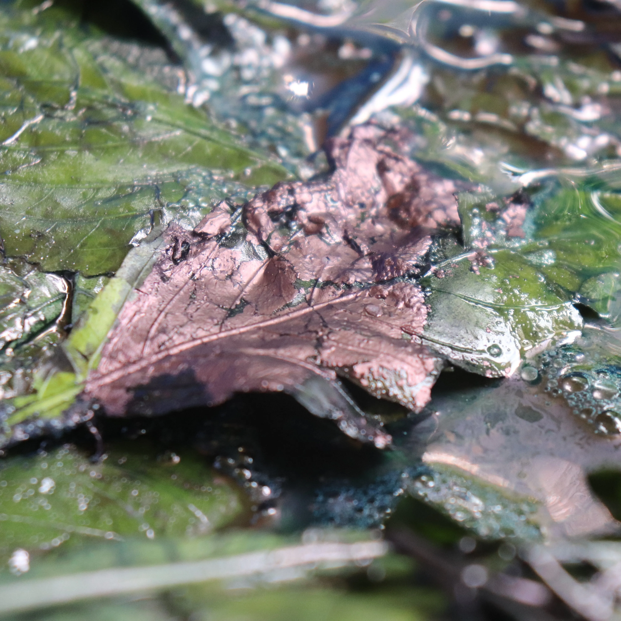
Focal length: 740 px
(1) What's the depth of the decaying plant debris located at (291, 292) in this frame in meters?
Solution: 0.099
(2) Determine the physical width of the decaying plant debris located at (291, 292). (Unit: meters)
Solution: 0.036
(3) In the real world, how wide is the green leaf located at (494, 312) in meters?
Solution: 0.020
